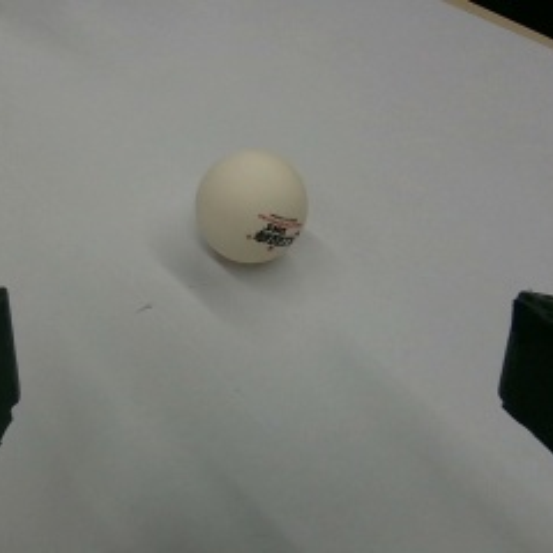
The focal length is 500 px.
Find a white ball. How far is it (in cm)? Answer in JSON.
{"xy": [252, 199], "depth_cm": 16.1}
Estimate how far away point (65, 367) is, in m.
0.152
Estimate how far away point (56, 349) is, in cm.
15.6
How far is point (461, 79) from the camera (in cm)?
31.4
